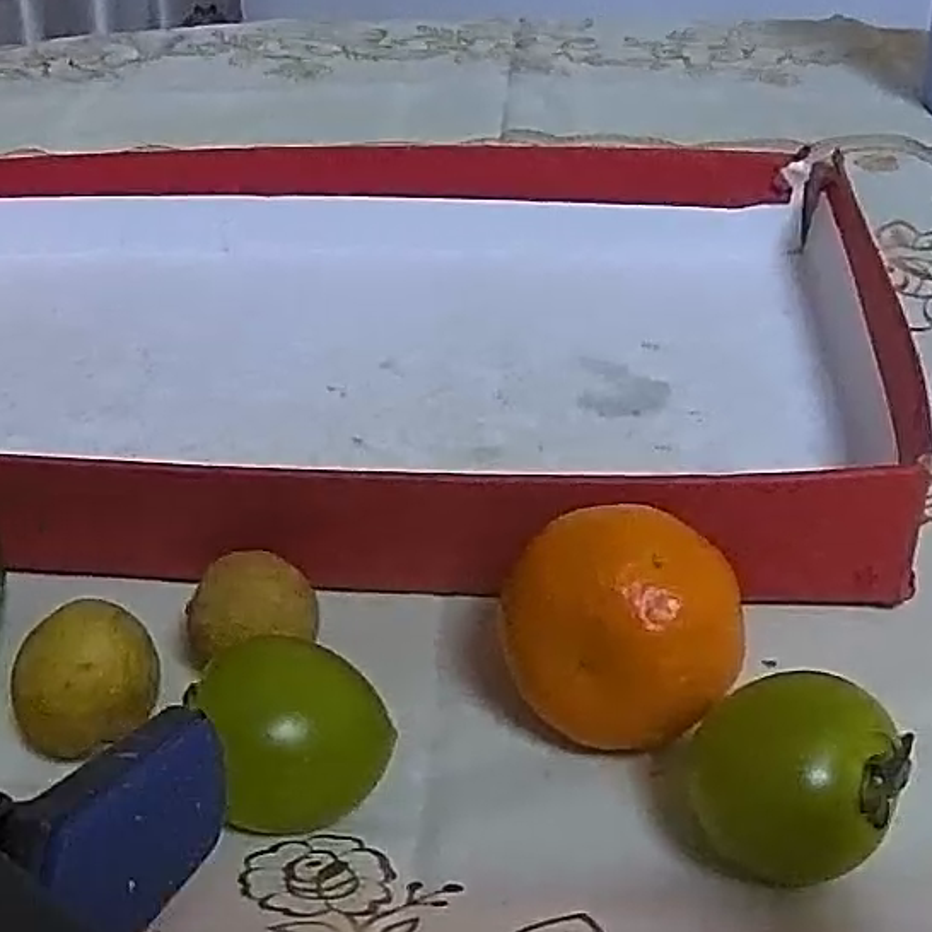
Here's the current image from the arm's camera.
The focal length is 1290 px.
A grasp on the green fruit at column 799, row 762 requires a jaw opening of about 35 millimeters.
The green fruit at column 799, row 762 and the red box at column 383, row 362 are 199 millimeters apart.
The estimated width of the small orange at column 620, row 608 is 42 millimeters.
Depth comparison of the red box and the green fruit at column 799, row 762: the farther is the red box.
